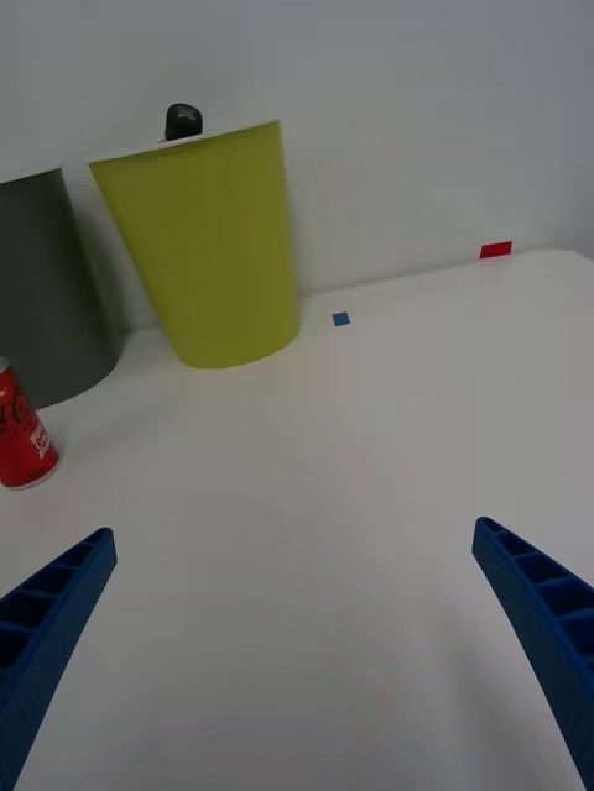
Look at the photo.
### The gray bin @ (x=50, y=296) or the can, which one's closer? Answer in a sentence.
Between the can and the gray bin @ (x=50, y=296), the one that comes first in depth is the can.

### From this vantage point, how far off is the light green bin @ (x=209, y=242)? Answer in a sentence.
The light green bin @ (x=209, y=242) sits 46.1 centimeters from the camera.

### what depth is the black cap at
Answer in a sentence.
From the lens, the black cap is about 40.2 centimeters away.

### Let's figure out how wide the black cap is. Answer in a sentence.
The physical width of the black cap comes out to 3.0 centimeters.

